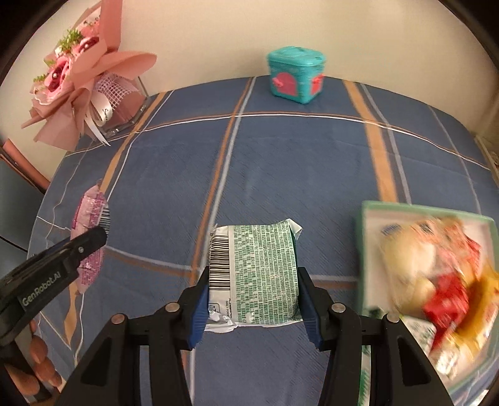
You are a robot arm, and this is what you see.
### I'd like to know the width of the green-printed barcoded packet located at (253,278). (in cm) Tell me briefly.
About 5 cm.

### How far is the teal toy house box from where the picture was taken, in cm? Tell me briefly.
Looks like 21 cm.

